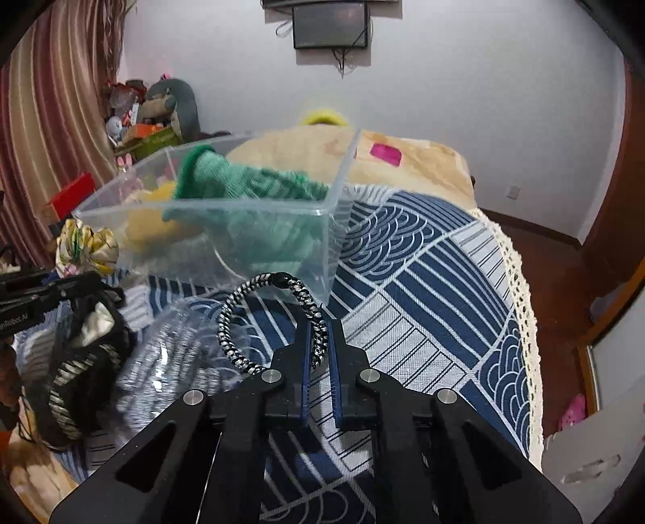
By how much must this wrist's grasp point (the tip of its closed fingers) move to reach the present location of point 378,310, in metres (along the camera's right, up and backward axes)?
(0.034, 0.012, -0.007)

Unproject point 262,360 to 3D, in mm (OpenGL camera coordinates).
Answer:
(-29, -51, -128)

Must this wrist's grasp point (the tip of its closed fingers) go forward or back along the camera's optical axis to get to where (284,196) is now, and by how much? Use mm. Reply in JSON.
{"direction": "forward", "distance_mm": 22}

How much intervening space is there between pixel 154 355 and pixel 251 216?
0.294 ft

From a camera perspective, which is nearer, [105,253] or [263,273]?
[263,273]

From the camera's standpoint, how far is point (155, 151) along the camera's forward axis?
1.183 meters

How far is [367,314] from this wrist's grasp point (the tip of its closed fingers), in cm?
3.1

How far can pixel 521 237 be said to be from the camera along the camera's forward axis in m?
1.294

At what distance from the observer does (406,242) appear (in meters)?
0.164

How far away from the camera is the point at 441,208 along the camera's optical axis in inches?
7.79

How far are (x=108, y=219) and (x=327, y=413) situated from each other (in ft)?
0.661

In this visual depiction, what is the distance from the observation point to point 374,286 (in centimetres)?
14.7

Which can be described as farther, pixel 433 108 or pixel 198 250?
pixel 433 108

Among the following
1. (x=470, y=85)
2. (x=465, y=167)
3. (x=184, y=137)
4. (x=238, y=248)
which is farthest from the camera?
(x=184, y=137)

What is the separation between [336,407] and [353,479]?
52mm

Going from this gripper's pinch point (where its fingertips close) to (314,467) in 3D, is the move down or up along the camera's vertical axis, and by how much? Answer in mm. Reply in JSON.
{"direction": "down", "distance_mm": 52}

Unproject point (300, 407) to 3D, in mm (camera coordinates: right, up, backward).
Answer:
(-4, -43, -68)

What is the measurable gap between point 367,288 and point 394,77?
1390mm

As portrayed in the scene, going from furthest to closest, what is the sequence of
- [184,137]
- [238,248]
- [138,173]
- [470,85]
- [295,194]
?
1. [184,137]
2. [470,85]
3. [138,173]
4. [295,194]
5. [238,248]

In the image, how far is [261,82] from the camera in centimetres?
116.4

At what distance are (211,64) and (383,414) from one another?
1829mm

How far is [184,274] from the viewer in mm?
168

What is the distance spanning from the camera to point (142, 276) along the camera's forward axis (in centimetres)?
18.7

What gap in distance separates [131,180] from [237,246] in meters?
0.209

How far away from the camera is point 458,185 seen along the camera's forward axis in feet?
1.831

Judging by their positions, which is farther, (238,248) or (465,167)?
(465,167)

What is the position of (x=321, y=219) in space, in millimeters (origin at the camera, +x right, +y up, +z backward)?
(3, 21, -106)
